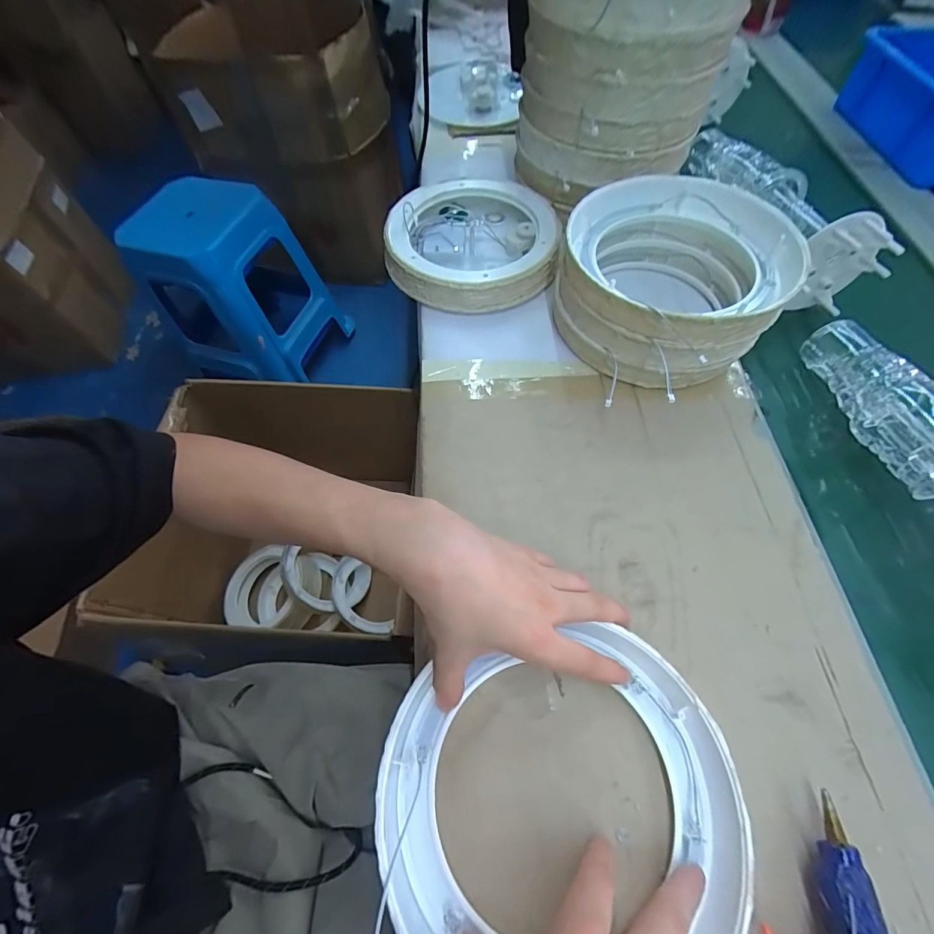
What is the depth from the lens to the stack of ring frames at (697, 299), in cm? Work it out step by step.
Edges: (554, 281), (806, 281)
Real size across the view ≈ 26.0 cm
Size in pixels = 806 - 554 = 252 px
Focal length ≈ 420 px
Distance = focal length · real size / size in pixels = 420 · 26.0 / 252 = 43.3 cm
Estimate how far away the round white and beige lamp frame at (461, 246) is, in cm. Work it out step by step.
Edges: (383, 244), (559, 244)
Real size across the view ≈ 21.0 cm
Size in pixels = 559 - 383 = 176 px
Distance = focal length · real size / size in pixels = 420 · 21.0 / 176 = 50.1 cm
